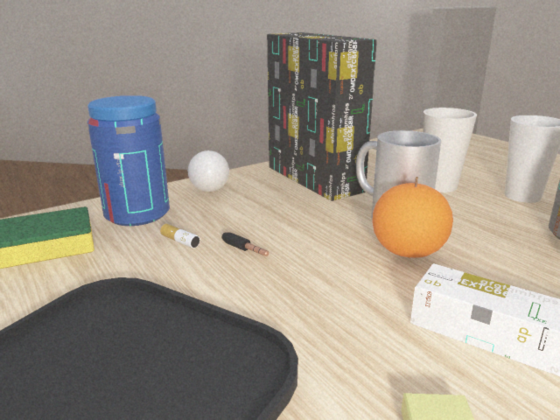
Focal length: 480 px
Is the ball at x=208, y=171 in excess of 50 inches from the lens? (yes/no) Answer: No.
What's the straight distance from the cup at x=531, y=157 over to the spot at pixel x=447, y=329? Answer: ~12.9 inches.
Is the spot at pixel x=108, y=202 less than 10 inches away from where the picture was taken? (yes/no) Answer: No.
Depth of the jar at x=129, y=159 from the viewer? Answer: ~20.9 inches.
